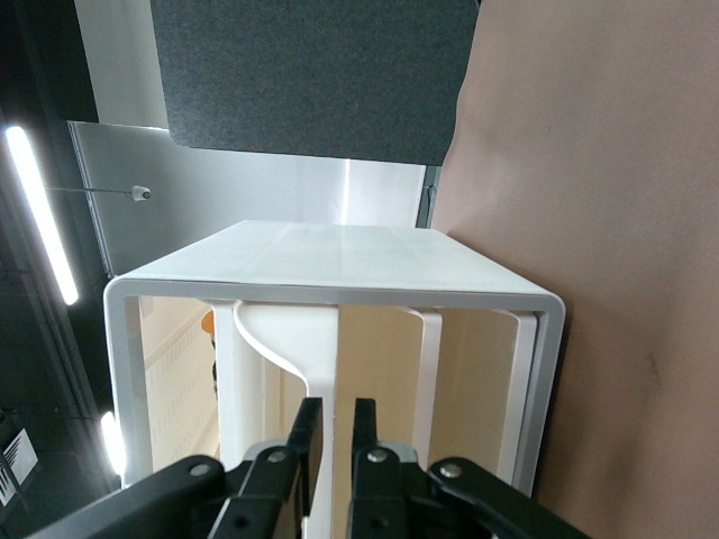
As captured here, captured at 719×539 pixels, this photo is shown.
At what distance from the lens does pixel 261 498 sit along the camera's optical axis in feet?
0.307

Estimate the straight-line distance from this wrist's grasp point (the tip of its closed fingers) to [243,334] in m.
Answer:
0.112

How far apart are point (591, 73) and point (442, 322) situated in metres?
0.189

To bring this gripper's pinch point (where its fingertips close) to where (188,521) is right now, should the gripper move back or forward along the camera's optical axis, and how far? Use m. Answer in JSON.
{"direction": "back", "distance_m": 0.058}

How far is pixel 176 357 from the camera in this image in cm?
36.5

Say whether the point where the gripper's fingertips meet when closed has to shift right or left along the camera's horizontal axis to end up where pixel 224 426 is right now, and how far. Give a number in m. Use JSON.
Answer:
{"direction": "left", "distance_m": 0.085}

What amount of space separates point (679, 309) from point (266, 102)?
8.805ft

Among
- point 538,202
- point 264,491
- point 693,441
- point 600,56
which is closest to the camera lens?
point 264,491

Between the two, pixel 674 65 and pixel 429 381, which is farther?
pixel 429 381

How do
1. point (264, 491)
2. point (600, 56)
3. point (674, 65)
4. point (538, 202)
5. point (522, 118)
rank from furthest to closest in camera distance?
point (522, 118) > point (538, 202) > point (600, 56) > point (674, 65) > point (264, 491)

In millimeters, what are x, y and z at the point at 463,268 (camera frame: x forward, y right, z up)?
(346, 80, 4)

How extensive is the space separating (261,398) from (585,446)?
215 mm

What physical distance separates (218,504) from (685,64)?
261mm

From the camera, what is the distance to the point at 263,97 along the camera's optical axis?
2548mm

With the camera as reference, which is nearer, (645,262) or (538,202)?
(645,262)

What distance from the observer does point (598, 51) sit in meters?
0.274

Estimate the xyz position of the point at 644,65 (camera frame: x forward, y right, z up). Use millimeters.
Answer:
(230, 150, 111)

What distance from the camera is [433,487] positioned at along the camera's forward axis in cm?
11.0

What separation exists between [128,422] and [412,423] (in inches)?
7.53

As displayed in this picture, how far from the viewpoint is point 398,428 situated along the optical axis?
0.311m

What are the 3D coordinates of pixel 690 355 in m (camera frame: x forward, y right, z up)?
(0.188, 0.143, -0.035)

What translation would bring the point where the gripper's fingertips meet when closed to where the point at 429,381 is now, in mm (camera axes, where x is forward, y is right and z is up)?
(122, 54, -8)

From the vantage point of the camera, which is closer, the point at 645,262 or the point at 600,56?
the point at 645,262

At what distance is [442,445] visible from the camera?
33.4cm

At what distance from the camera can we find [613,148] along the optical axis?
251 millimetres

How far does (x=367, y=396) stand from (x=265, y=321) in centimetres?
9.4

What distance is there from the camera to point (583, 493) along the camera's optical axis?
0.257 meters
